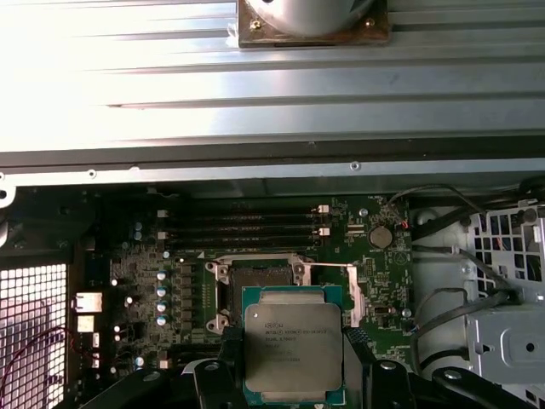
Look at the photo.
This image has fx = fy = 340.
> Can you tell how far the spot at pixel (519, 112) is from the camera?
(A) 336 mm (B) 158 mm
A
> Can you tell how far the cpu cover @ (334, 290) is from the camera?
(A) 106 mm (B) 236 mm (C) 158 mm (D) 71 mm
C
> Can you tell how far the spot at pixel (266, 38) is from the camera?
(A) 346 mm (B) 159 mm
A
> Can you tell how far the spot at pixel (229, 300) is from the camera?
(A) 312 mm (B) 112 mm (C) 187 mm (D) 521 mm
A
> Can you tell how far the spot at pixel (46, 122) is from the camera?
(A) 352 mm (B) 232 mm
A
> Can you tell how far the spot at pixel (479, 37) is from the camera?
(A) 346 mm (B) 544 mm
A
